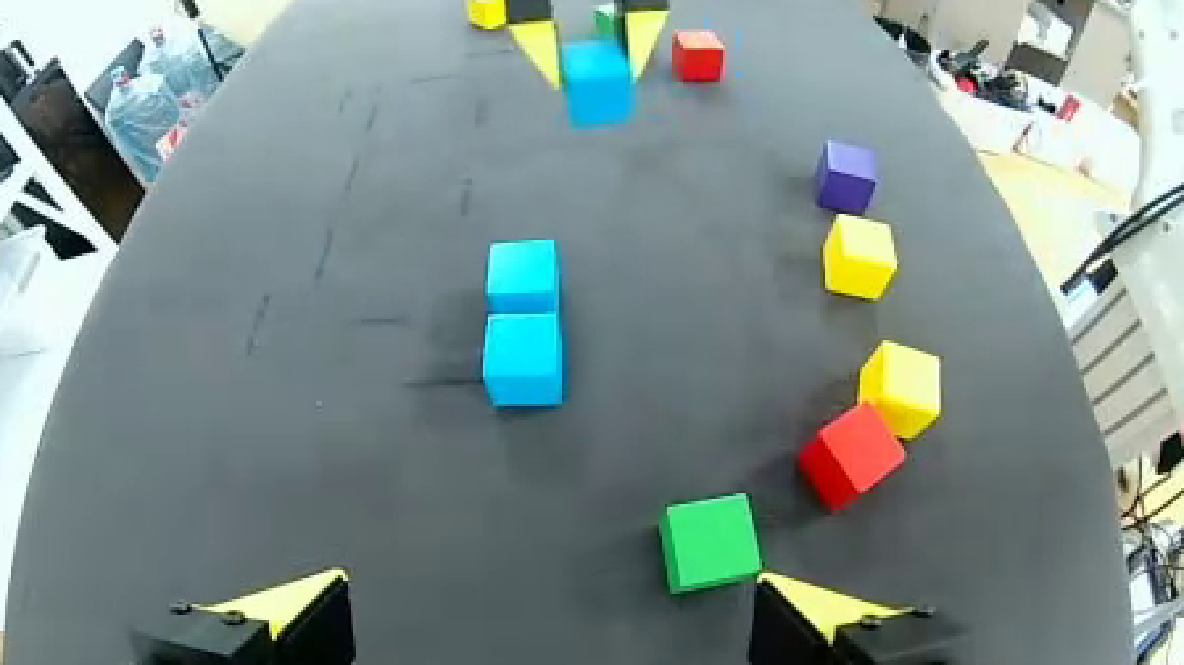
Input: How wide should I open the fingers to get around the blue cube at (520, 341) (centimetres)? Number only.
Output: 3.2
